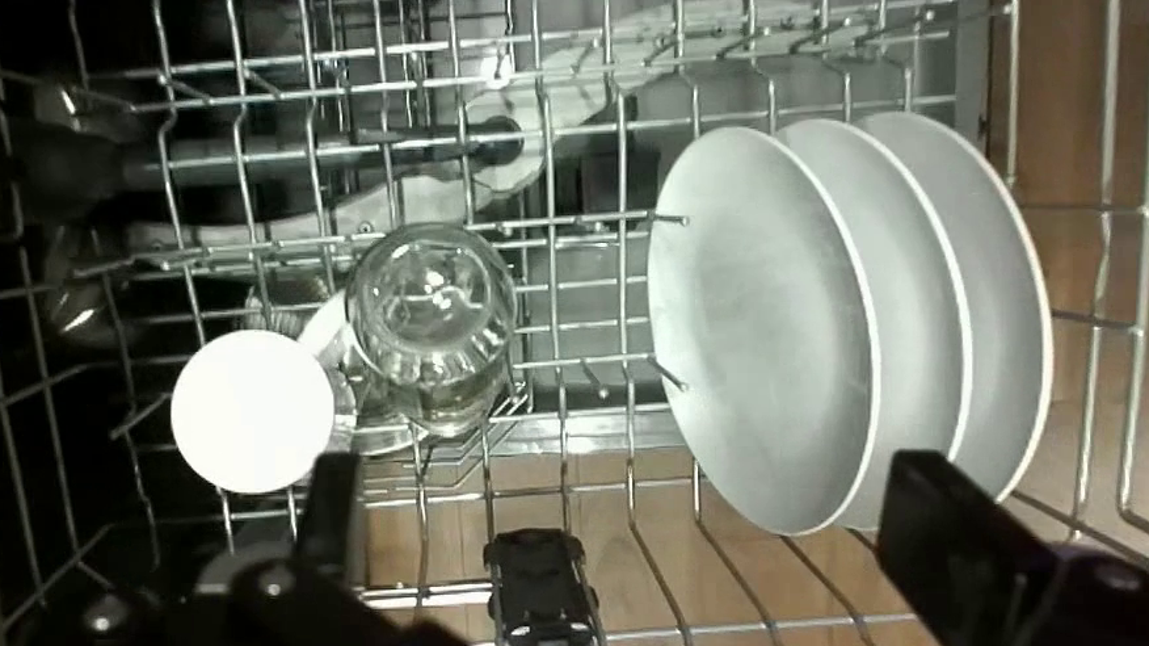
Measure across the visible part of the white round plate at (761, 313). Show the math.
Real size ≈ 19.8 cm
Edge pixels: (714, 130), (814, 530)
Size in the image = √((814 - 714)² + (530 - 130)²) = 412 px
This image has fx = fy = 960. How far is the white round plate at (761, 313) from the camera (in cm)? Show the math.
Depth = focal length × real size / size in the image = 960 × 19.8 / 412 = 46.1 cm
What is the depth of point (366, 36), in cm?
56.3
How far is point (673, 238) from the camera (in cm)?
53.0
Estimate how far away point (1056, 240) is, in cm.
112.9
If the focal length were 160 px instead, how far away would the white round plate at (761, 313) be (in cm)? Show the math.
Depth = focal length × real size / size in the image = 160 × 19.8 / 412 = 7.7 cm
